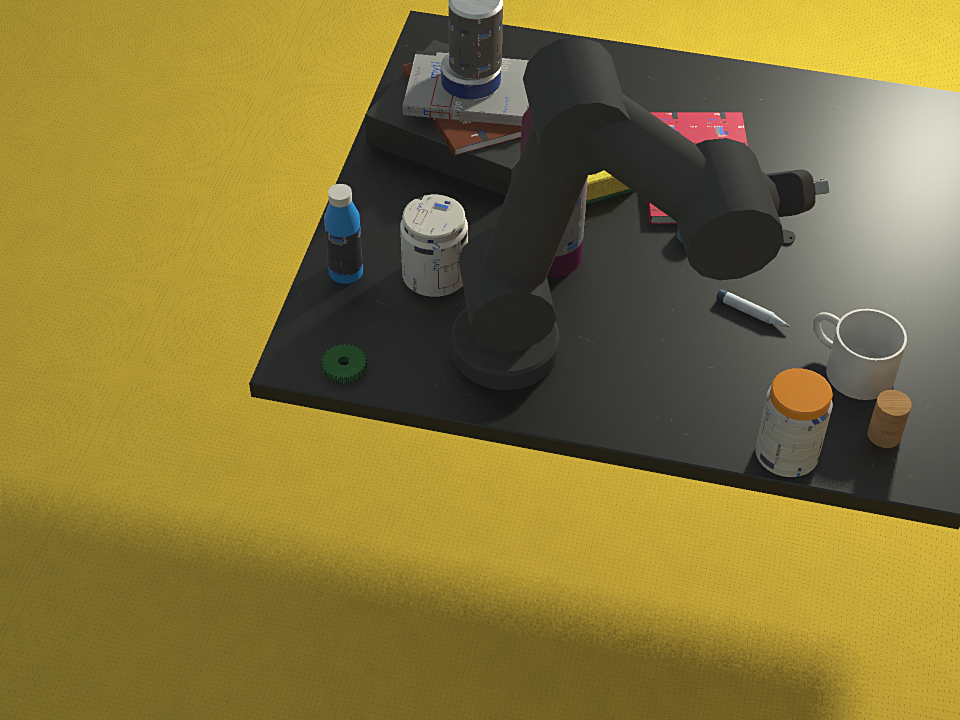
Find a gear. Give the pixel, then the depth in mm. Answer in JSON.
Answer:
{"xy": [347, 370], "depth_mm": 2058}

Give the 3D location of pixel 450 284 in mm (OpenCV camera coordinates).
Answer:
(-39, -99, 2141)

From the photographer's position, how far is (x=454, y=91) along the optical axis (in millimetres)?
2283

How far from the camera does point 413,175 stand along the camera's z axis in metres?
2.315

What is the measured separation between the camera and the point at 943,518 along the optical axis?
1.940 metres

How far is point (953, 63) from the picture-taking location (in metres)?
3.624

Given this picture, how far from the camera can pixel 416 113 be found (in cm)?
229.1

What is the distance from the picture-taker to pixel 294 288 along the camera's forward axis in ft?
7.107

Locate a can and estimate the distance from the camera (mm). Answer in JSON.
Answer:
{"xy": [475, 37], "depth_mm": 2208}

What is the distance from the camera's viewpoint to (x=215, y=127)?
3.463 meters

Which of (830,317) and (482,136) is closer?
(830,317)

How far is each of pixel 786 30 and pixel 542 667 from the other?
175.8 centimetres

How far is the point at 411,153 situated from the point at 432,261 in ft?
0.923

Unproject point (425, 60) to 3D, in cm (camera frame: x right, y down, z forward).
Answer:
(-7.9, -43.2, 235.0)

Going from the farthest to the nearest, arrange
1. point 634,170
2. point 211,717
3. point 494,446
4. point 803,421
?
point 494,446 → point 211,717 → point 803,421 → point 634,170

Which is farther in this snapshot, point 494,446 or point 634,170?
point 494,446

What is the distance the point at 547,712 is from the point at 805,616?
46.3 cm

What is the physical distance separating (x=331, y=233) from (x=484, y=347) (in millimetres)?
255

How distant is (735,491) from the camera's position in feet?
9.302
